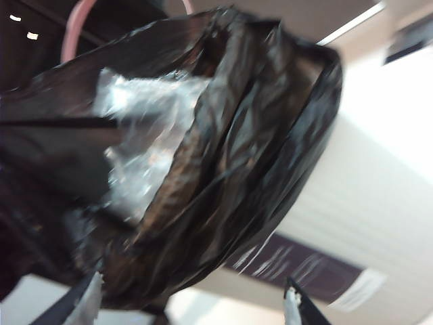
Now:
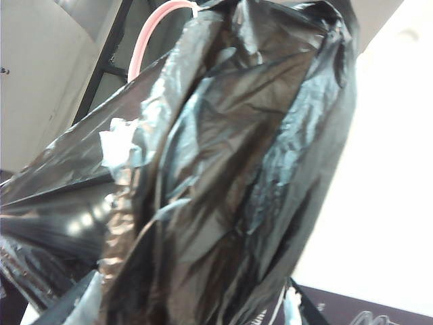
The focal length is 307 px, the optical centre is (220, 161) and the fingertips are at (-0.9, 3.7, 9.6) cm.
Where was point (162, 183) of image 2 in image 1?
[227, 152]
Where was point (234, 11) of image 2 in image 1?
[267, 34]
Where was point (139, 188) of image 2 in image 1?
[207, 153]
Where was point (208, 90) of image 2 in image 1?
[259, 93]
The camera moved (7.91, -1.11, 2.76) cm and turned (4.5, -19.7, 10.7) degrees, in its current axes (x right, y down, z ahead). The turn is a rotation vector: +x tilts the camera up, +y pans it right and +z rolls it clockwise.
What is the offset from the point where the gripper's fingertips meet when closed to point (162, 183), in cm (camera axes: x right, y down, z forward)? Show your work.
In image 1: (227, 152)
Lens distortion: small
Corrected for the turn = (227, 152) rotated by (-4.5, 19.7, -10.7) degrees = (338, 165)
Shift in x = 338 − 162 = 176 px
Pixels from centre = 338 − 220 = 118 px
Depth = (focal length × move right − pixels from centre × move ahead) ÷ shift = (307 × 7.91 − 118 × 2.76) ÷ 176 = (2428.37 − 325.68) ÷ 176 = 2102.69 ÷ 176 = 11.9 cm
Right of the camera = (x − centre x) × depth ÷ focal length = (162 − 220) × 11.9 ÷ 307 = -2.2 cm
Down from the camera = (y − centre y) × depth ÷ focal length = (183 − 161) × 11.9 ÷ 307 = 0.9 cm
From the fingertips = (right, down, depth) − fingertips = (-2.2, 0.9, 11.9) − (-0.9, 3.7, 9.6) = (-1.3, -2.8, 2.3) cm
Between the fingers? no
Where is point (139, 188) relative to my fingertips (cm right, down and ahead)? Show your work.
In image 1: (207, 153)
Lens distortion: small
Corrected for the turn = (207, 153) rotated by (-4.5, 19.7, -10.7) degrees = (316, 170)
Shift in x = 316 − 139 = 177 px
Pixels from centre = 316 − 220 = 96 px
Depth = (focal length × move right − pixels from centre × move ahead) ÷ shift = (307 × 7.91 − 96 × 2.76) ÷ 177 = (2428.37 − 264.96) ÷ 177 = 2163.41 ÷ 177 = 12.2 cm
Right of the camera = (x − centre x) × depth ÷ focal length = (139 − 220) × 12.2 ÷ 307 = -3.2 cm
Down from the camera = (y − centre y) × depth ÷ focal length = (188 − 161) × 12.2 ÷ 307 = 1.1 cm
From the fingertips = (right, down, depth) − fingertips = (-3.2, 1.1, 12.2) − (-0.9, 3.7, 9.6) = (-2.3, -2.6, 2.6) cm
Between the fingers? no
